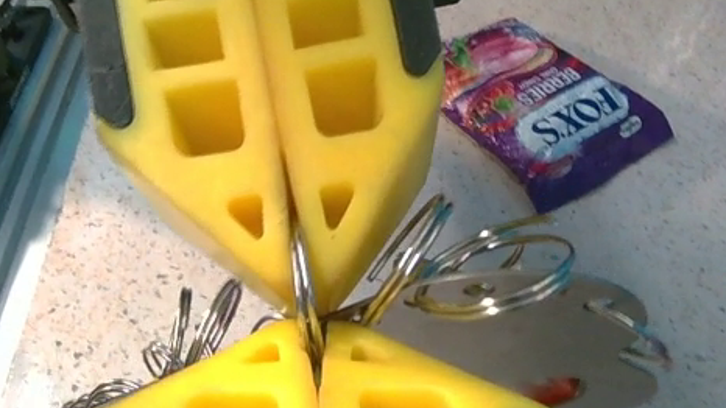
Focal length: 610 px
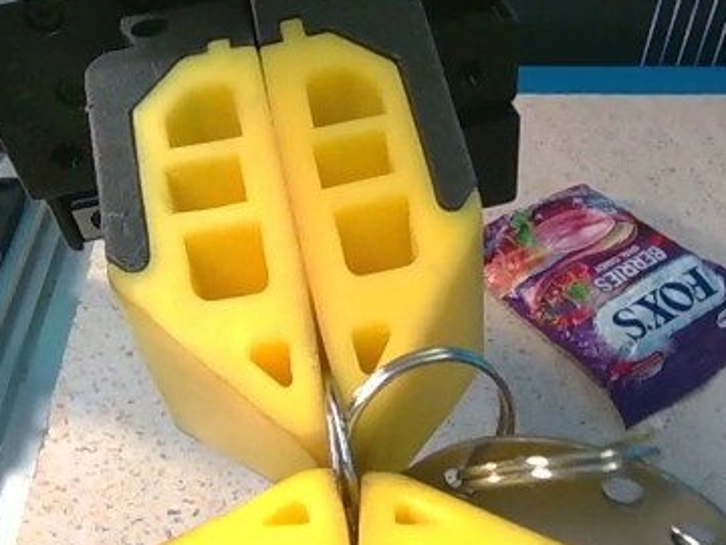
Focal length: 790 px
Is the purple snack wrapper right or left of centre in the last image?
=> right
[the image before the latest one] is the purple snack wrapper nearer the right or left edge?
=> right
